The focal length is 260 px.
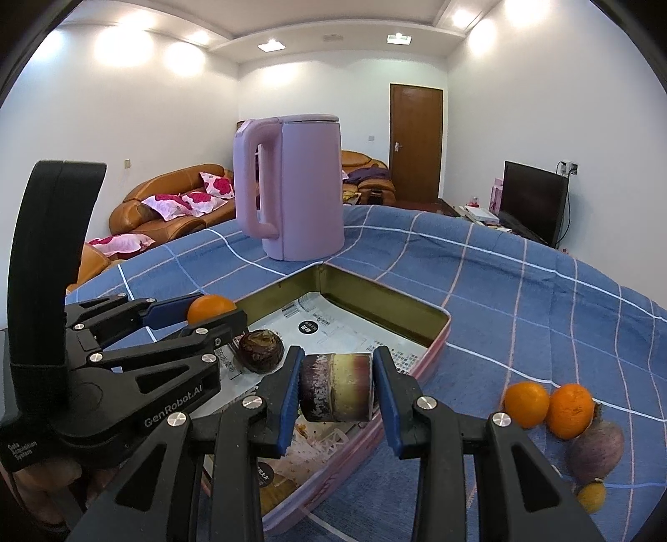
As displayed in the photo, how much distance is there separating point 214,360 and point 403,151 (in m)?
4.369

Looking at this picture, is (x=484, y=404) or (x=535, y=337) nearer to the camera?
(x=484, y=404)

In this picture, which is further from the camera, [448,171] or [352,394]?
[448,171]

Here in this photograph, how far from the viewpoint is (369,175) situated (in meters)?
3.254

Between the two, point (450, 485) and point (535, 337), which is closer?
point (450, 485)

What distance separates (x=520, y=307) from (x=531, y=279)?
1.87 inches

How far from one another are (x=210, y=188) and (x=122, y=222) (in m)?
1.176

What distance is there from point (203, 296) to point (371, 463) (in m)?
0.161

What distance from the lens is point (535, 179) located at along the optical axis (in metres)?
1.181

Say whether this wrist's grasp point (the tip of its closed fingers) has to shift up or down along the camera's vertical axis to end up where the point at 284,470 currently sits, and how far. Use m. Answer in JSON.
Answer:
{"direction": "down", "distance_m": 0.076}

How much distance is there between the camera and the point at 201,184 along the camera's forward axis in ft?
8.581

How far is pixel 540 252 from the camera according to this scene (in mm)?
275

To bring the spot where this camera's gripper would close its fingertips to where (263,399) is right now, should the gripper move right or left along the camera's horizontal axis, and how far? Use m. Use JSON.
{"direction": "left", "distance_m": 0.025}

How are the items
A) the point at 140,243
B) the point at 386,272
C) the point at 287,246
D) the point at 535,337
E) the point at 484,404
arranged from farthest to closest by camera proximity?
1. the point at 140,243
2. the point at 287,246
3. the point at 386,272
4. the point at 535,337
5. the point at 484,404

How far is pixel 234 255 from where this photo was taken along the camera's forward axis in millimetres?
389

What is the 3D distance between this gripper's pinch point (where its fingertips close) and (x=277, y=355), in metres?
0.084

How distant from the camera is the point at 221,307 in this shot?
163 mm

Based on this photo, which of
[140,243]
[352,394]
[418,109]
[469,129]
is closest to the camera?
[352,394]

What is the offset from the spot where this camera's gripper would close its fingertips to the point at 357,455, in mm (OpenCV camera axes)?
(10, 52, -16)

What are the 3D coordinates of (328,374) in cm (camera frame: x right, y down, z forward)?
(-0.3, 3.6, 10.2)

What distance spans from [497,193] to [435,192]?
2314mm

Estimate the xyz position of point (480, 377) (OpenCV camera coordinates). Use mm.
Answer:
(122, 77, 184)

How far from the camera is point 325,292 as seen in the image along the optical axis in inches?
11.20

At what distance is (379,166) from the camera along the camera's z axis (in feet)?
11.387

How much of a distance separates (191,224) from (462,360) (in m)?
2.102

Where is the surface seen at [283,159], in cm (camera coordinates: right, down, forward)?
(-6.9, -16.7, 30.2)

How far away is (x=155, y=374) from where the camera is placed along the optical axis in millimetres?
81
